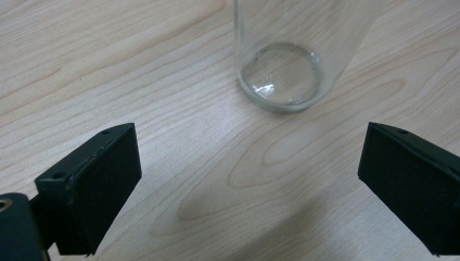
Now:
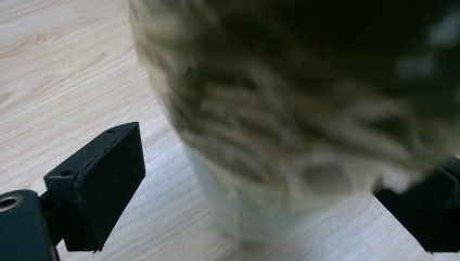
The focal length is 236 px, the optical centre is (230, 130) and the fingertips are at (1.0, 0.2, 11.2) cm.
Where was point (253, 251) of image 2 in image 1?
[288, 120]
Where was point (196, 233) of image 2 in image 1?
[227, 106]
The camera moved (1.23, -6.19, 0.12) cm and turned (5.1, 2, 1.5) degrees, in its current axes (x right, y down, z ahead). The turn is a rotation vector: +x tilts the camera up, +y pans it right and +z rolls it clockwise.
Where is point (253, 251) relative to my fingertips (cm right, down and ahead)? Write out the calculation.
Same point in image 1: (288, 120)
Lens distortion: small
With the camera's turn undone = (288, 120) rotated by (-5.1, -2, -1.5) degrees = (279, 140)
Disparity in y = 140 - 251 = -111 px
Pixels from centre = 140 - 130 = 10 px
Depth = (focal length × move down - pixels from centre × move ahead) / disparity = (236 × (-6.19) - 10 × 0.12) / (-111) = (-1460.84 - 1.2) / (-111) = -1462.04 / (-111) = 13.2 cm
Right of the camera = (x - centre x) × depth / focal length = (253 - 230) × 13.2 / 236 = 1.3 cm
Down from the camera = (y - centre y) × depth / focal length = (251 - 130) × 13.2 / 236 = 6.8 cm
Offset = (right, down, depth) - fingertips = (1.3, 6.8, 13.2) - (1.0, 0.2, 11.2) = (0.3, 6.6, 2.0) cm
Between the fingers? no
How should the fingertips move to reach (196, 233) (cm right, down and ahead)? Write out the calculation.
Same point in image 1: (227, 106)
Lens distortion: small
With the camera's turn undone = (227, 106) rotated by (-5.1, -2, -1.5) degrees = (218, 127)
Disparity in y = 127 - 233 = -106 px
Pixels from centre = 127 - 130 = -3 px
Depth = (focal length × move down - pixels from centre × move ahead) / disparity = (236 × (-6.19) - (-3) × 0.12) / (-106) = (-1460.84 - (-0.36)) / (-106) = -1460.48 / (-106) = 13.8 cm
Right of the camera = (x - centre x) × depth / focal length = (196 - 230) × 13.8 / 236 = -2.0 cm
Down from the camera = (y - centre y) × depth / focal length = (233 - 130) × 13.8 / 236 = 6.0 cm
Offset = (right, down, depth) - fingertips = (-2.0, 6.0, 13.8) - (1.0, 0.2, 11.2) = (-3.0, 5.8, 2.6) cm
Between the fingers? no
